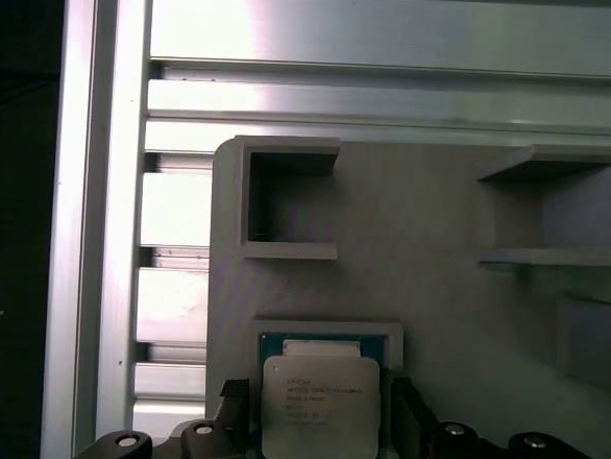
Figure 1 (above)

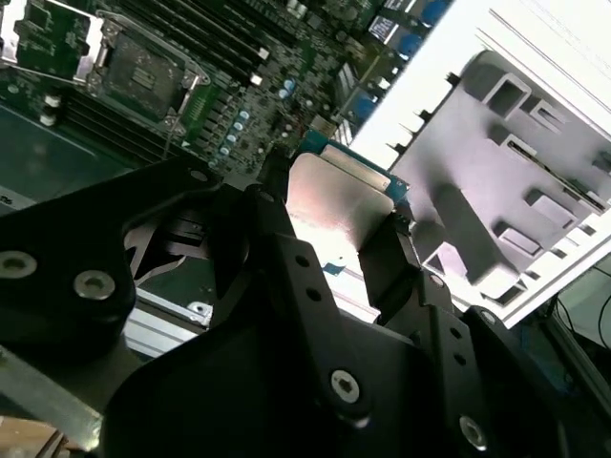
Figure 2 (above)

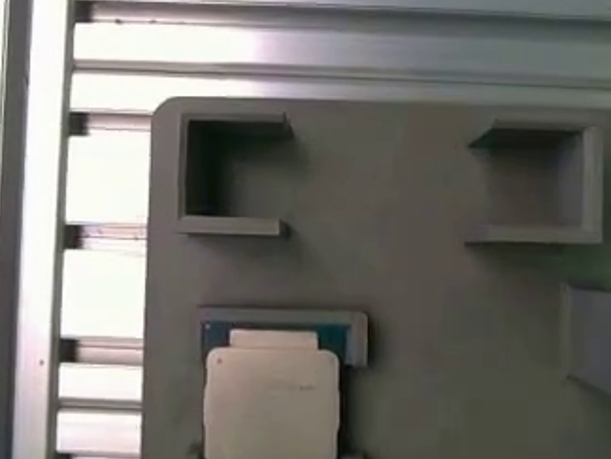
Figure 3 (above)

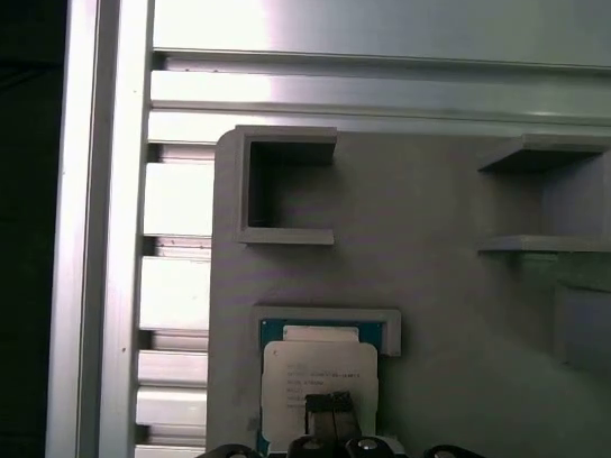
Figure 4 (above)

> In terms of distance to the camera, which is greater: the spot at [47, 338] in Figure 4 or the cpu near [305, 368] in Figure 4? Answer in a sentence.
The spot at [47, 338] in Figure 4 sits farther back.
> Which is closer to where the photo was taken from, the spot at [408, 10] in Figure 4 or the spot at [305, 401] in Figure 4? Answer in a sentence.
The spot at [305, 401] in Figure 4 is the nearer one.
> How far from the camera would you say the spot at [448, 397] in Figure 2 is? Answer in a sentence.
It's roughly 2.8 inches from the lens.
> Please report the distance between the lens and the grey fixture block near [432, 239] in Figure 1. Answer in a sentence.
It's 6.6 inches away.
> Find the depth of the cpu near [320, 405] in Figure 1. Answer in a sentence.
It's roughly 5.8 inches from the lens.
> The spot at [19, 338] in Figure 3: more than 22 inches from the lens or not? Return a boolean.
false
